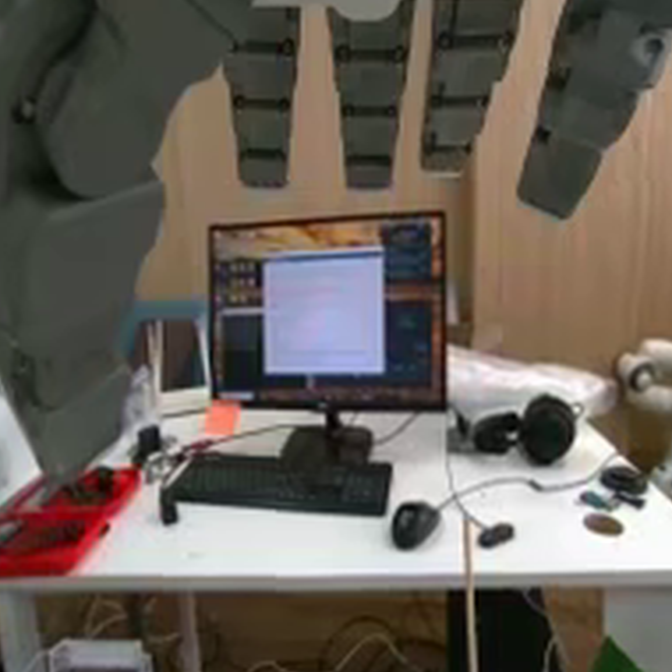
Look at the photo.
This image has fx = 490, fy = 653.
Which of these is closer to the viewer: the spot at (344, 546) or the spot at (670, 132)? The nearer to the camera, of the spot at (344, 546) and the spot at (670, 132), is the spot at (344, 546).
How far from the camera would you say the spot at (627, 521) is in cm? From the viewpoint of this photo, the spot at (627, 521) is 79 cm away.
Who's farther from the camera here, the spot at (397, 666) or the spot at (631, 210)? In this photo, of the spot at (397, 666) and the spot at (631, 210), the more distant one is the spot at (631, 210).
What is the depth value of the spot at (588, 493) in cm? In this image, the depth of the spot at (588, 493) is roughly 88 cm.
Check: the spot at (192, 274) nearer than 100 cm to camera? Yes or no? no
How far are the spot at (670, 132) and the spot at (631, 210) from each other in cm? distance from the spot at (670, 132) to the spot at (631, 210) is roughly 32 cm
